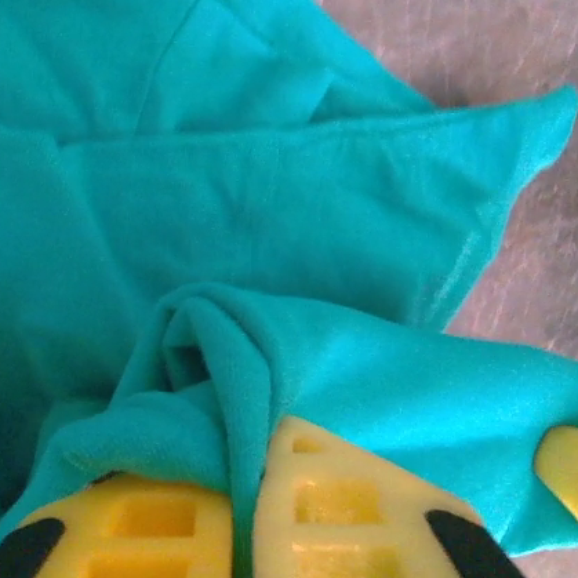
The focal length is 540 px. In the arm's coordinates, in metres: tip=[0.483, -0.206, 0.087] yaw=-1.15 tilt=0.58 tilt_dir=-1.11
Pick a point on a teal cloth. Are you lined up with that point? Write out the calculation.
Teal cloth: at (131, 220)
Where the gripper would land: (127, 315)
Offset right in the picture ≈ 0.007 m
Offset up in the picture ≈ 0.022 m
Picture right, in the arm's axes = (cos(yaw), sin(yaw)) = (cos(-1.15), sin(-1.15)) = (0.408, -0.913)
Picture up, in the arm's axes = (-sin(yaw), cos(yaw)) = (0.913, 0.408)
Move = offset right × picture right + offset up × picture up = 0.007 × (0.408, -0.913) + 0.022 × (0.913, 0.408) = (0.023, 0.003) m
New position = tip + move = (0.483, -0.206) + (0.023, 0.003) = (0.506, -0.203) m
Distance to move = √(0.023² + 0.003²) = 0.023 m
Lined up (within 0.02 m)? 0.023 ≥ 0.02, so no
